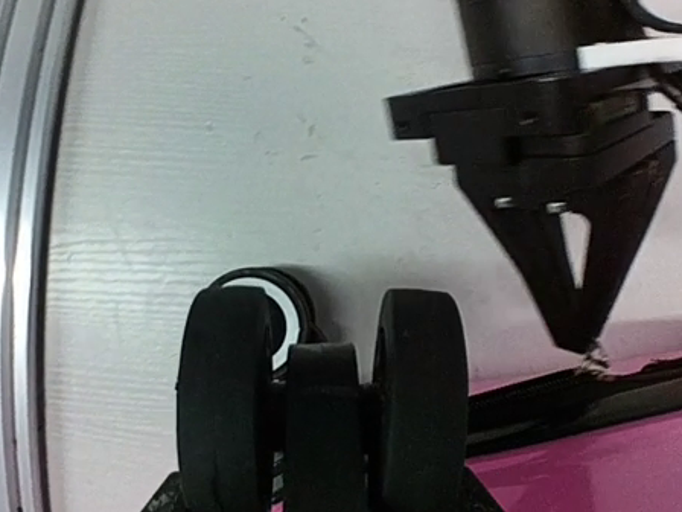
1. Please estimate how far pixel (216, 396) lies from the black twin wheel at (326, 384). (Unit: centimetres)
2.0 cm
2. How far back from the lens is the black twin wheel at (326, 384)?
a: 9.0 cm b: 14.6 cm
a
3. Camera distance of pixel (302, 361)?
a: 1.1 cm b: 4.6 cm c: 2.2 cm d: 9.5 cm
d
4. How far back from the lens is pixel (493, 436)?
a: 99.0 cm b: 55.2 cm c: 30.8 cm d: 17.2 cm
d
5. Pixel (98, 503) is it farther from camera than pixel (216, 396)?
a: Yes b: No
a
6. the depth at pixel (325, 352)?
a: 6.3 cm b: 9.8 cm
b
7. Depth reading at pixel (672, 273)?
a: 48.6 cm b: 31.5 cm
b
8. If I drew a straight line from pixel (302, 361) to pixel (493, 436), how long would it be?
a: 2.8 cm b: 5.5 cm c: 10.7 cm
c
